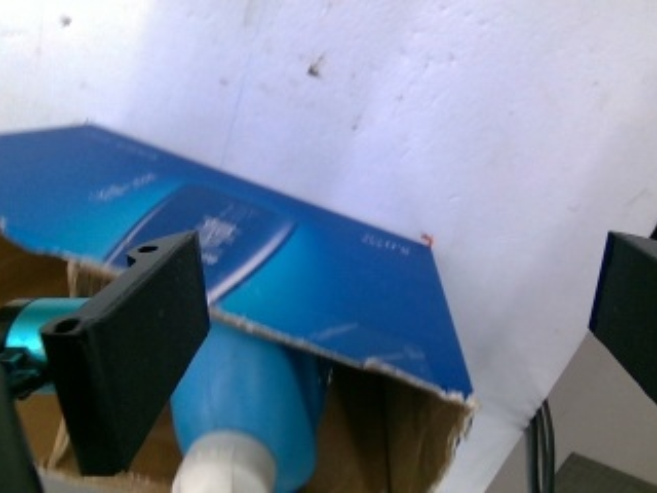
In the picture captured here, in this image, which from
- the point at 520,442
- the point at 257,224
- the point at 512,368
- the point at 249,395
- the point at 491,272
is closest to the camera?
the point at 249,395

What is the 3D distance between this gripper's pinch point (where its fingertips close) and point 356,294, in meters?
0.093

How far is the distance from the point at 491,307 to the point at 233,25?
25.9cm

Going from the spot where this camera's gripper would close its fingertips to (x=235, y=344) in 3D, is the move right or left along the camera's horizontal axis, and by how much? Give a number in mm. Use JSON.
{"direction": "left", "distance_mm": 55}

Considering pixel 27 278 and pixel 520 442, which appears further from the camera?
pixel 520 442

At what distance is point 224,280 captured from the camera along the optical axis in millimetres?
175

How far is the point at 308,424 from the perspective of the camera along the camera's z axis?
186mm

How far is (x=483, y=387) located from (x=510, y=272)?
0.102 m

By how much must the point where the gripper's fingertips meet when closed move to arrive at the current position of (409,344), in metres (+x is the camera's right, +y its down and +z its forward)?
(0.015, 0.032, 0.065)

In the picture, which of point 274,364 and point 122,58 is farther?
point 122,58

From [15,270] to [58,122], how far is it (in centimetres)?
10.0

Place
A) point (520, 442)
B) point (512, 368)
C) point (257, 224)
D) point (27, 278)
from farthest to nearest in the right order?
point (520, 442) > point (512, 368) > point (27, 278) > point (257, 224)

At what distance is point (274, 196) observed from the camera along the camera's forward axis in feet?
0.968

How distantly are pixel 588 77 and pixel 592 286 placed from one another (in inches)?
5.80

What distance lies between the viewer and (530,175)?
0.290 meters

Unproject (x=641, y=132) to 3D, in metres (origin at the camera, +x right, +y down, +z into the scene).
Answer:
(0.204, -0.074, 0.274)

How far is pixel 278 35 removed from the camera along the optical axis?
0.274 metres

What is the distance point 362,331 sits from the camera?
175 mm

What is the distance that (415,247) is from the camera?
297mm

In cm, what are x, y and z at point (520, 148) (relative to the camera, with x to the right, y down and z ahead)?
(12.6, -6.4, 28.5)

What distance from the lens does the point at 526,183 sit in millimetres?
292

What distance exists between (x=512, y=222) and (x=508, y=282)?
0.046 m

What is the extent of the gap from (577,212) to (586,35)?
0.368 feet

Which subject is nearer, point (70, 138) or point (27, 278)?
point (70, 138)

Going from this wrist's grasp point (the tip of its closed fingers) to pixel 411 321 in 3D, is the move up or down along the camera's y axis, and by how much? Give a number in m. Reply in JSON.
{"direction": "down", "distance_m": 0.026}

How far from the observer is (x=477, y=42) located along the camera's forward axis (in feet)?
0.870

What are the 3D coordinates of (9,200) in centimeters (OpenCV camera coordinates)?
(-11.6, -1.7, 16.9)
